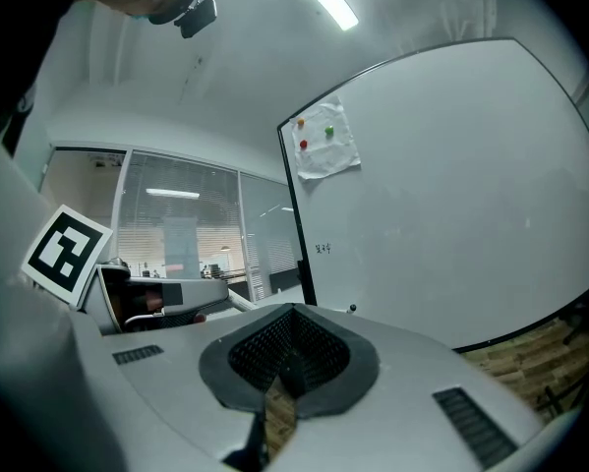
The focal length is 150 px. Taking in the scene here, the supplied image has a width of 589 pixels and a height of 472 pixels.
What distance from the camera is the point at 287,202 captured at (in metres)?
2.27

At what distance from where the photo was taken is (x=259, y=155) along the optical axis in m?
2.01

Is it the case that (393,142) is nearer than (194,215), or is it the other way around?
(393,142)

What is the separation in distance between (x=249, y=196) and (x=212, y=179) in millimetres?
472

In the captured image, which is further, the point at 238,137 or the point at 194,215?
the point at 238,137

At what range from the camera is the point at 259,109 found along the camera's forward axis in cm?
203.7

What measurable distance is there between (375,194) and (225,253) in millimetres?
1438

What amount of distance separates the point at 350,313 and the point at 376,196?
0.29m

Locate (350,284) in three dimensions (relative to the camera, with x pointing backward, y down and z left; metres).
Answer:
(-0.378, 0.132, -0.152)

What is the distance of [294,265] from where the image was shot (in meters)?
2.05

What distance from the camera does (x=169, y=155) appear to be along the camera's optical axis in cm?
116.0

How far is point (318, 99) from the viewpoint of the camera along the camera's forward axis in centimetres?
42.3

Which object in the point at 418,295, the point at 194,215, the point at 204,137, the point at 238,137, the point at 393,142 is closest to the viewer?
the point at 418,295

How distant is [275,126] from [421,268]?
3104 mm

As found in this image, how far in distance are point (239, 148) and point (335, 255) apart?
205.0 cm

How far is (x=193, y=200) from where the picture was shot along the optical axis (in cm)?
129.6

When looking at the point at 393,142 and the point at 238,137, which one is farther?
the point at 238,137

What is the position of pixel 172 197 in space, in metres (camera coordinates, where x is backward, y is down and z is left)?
(-1.161, -0.372, 1.165)

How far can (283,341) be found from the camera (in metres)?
0.09

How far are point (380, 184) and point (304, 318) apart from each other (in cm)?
36.4

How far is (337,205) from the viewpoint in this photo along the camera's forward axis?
1.307ft

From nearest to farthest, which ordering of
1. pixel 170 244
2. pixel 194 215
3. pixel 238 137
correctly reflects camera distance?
pixel 170 244, pixel 194 215, pixel 238 137

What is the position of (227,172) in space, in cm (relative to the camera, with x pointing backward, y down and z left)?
(-161.4, -76.2, 80.3)
